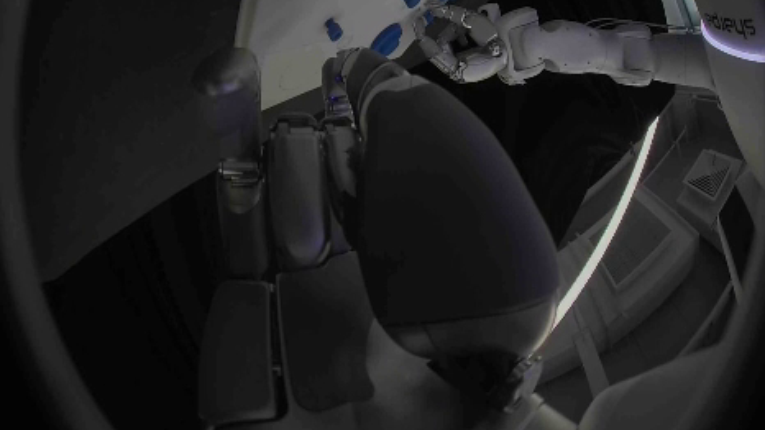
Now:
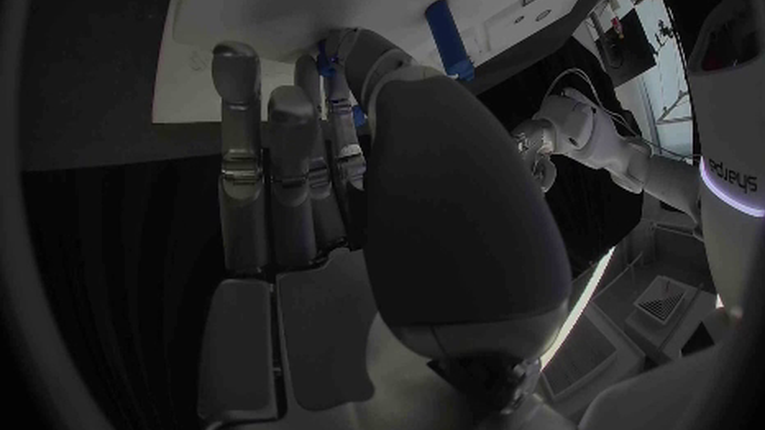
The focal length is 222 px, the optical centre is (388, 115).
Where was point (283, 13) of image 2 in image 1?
[300, 17]
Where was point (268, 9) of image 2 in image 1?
[292, 19]
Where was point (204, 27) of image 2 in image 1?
[261, 43]
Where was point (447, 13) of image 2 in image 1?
out of view
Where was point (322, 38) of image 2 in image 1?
[325, 19]
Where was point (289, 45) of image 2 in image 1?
[308, 32]
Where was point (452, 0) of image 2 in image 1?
out of view
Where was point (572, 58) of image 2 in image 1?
out of view
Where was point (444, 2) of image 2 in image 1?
out of view
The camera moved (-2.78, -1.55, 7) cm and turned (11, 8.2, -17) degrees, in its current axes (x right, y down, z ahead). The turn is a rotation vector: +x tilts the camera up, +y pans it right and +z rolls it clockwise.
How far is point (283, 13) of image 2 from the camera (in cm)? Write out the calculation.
In image 1: (300, 17)
Lens distortion: too large to triangulate
Depth by eye ≈ 8.4 cm
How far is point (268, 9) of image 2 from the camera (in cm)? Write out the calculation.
In image 1: (292, 19)
Lens distortion: too large to triangulate
Depth by eye ≈ 7.8 cm
